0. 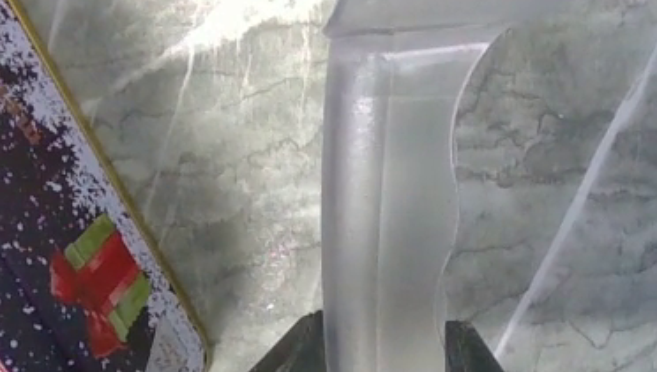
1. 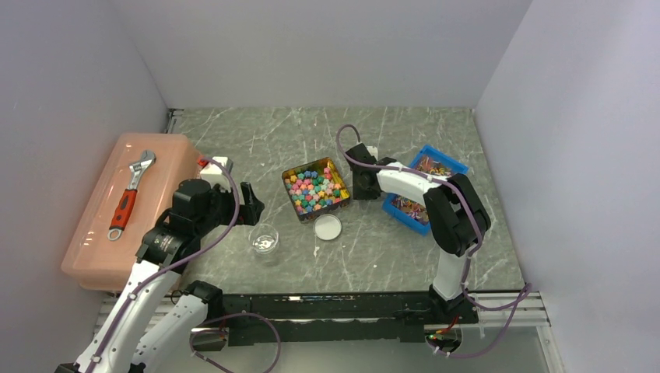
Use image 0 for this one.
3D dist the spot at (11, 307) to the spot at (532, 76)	96 millimeters.
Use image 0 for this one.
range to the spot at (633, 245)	151 millimeters.
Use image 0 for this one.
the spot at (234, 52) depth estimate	148 millimeters.
